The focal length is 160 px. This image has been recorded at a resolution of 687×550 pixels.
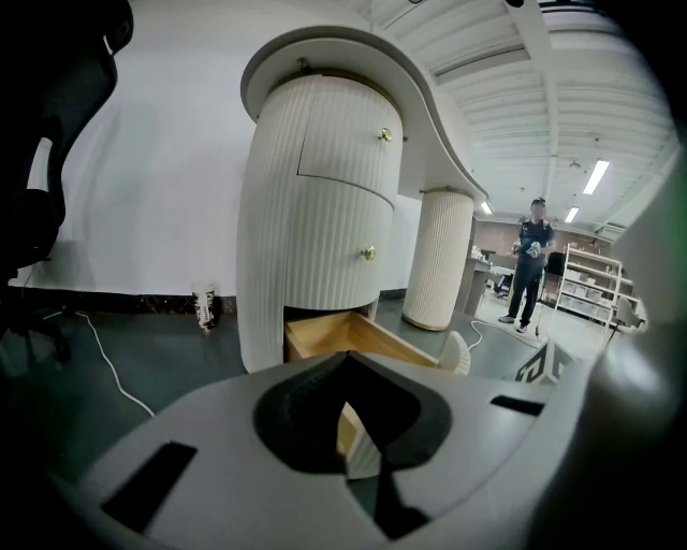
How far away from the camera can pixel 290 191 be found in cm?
23.3

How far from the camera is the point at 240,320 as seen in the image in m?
0.331

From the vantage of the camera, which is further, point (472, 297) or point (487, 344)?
point (472, 297)

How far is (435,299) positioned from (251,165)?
34.03 inches

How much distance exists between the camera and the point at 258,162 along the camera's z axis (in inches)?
9.45

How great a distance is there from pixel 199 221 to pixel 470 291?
2134 mm

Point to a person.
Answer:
(529, 258)

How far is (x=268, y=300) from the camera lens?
278 millimetres

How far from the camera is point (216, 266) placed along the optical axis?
0.567 m

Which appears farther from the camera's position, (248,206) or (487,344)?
(487,344)

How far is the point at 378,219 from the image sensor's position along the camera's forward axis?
0.294 meters

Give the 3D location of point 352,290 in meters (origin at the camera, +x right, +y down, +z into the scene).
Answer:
(0.018, 0.028, 0.298)

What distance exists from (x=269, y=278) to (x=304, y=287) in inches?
2.51

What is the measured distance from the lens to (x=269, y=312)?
0.283 meters

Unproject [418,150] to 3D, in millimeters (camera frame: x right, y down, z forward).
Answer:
(252, -419, 434)

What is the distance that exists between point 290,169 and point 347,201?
107 millimetres

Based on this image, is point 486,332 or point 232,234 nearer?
point 232,234

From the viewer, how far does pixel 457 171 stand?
1.568 feet
